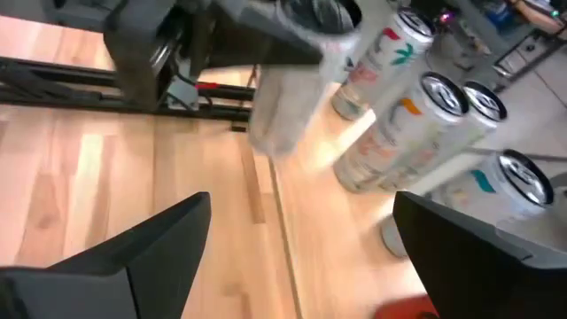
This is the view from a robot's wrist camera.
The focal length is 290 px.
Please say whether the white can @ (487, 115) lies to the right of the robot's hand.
yes

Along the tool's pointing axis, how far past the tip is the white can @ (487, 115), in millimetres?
Along the tool axis, the white can @ (487, 115) sits beyond the tool tip by 170 millimetres.

